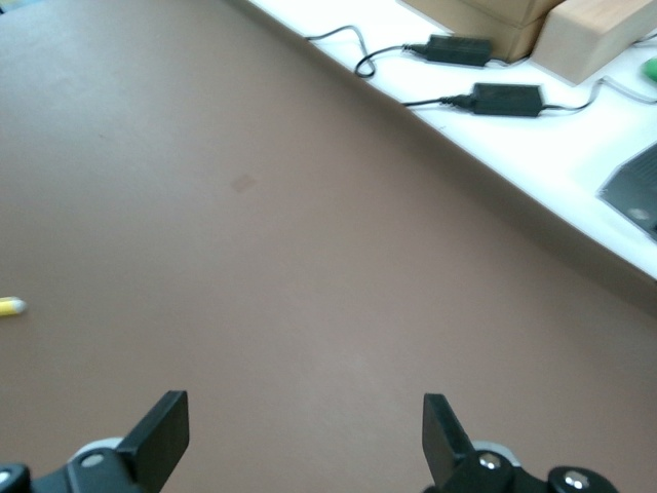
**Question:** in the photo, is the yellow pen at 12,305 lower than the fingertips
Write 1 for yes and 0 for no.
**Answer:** 0

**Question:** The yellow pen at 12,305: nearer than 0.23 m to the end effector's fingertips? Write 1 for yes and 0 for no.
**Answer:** 0

